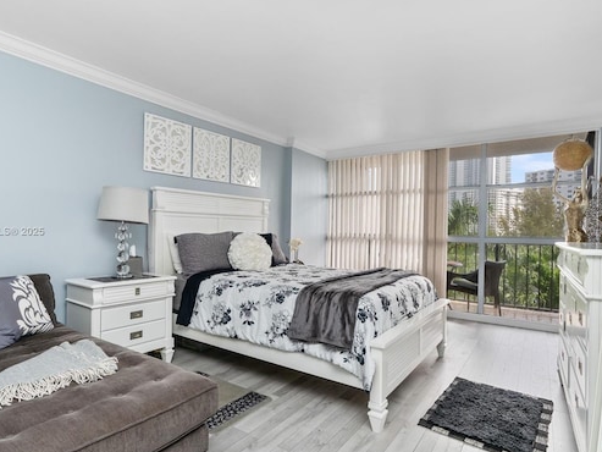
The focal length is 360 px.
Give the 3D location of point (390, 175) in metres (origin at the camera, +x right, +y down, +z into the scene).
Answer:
(1.35, -0.77, 5.68)

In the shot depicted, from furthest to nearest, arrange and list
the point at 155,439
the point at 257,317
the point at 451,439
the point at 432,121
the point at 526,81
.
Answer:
the point at 432,121 > the point at 526,81 > the point at 257,317 > the point at 451,439 > the point at 155,439

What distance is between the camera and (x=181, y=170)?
377 cm

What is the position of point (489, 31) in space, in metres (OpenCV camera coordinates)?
(1.21, -1.27, 2.47)

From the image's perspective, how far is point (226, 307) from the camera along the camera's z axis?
2.94m

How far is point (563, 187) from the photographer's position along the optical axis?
450 centimetres

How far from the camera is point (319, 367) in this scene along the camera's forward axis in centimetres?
248

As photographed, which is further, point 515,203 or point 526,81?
point 515,203

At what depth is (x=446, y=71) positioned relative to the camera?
121 inches

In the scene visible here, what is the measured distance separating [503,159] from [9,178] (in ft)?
17.9

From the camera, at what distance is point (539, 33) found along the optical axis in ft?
8.21

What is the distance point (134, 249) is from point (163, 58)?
1.66 metres

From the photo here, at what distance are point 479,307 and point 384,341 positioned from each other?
3472 millimetres

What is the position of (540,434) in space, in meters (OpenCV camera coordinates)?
(1.41, 1.23, 2.22)

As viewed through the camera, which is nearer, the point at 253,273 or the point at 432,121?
the point at 253,273

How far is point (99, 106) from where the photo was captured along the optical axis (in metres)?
3.06

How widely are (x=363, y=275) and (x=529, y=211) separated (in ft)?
9.40

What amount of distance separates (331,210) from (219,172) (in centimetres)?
249

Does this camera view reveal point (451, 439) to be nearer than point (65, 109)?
Yes

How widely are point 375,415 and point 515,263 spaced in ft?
12.2

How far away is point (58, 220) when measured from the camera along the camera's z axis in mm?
2756

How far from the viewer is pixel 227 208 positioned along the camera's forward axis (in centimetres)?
425

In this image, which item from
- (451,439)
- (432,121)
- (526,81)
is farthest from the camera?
(432,121)
